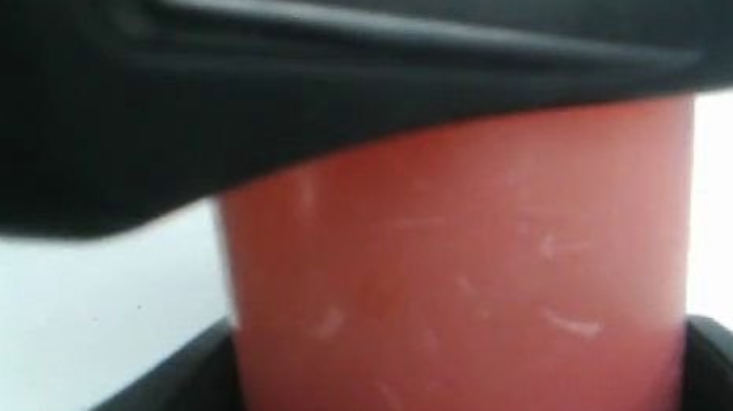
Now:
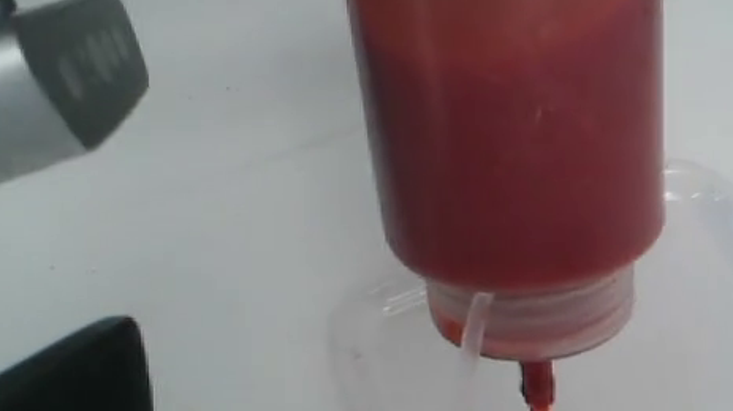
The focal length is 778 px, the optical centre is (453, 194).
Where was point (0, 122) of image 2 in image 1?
out of view
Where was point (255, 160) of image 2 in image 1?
hidden
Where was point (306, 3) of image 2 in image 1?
hidden
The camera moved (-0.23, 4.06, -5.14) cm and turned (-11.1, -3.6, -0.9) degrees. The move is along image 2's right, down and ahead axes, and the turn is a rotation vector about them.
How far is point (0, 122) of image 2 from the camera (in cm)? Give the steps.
Same point in image 1: out of view, so can't triangulate
Estimated depth ≈ 12.1 cm
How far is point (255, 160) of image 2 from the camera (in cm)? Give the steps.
Same point in image 1: hidden, so can't triangulate
Estimated depth ≈ 41.8 cm
